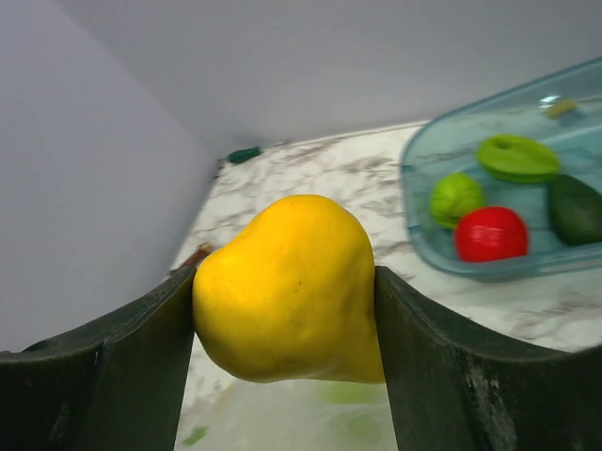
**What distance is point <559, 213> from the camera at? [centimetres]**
38.7 cm.

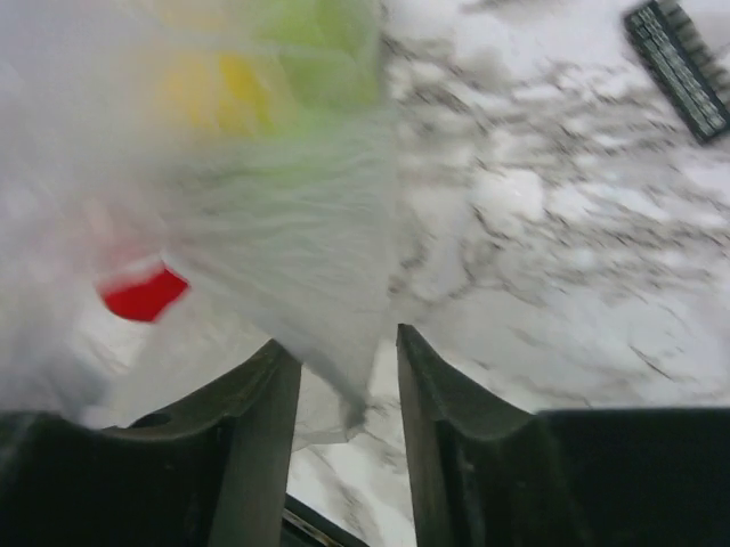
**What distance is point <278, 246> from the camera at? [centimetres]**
29.0 cm.

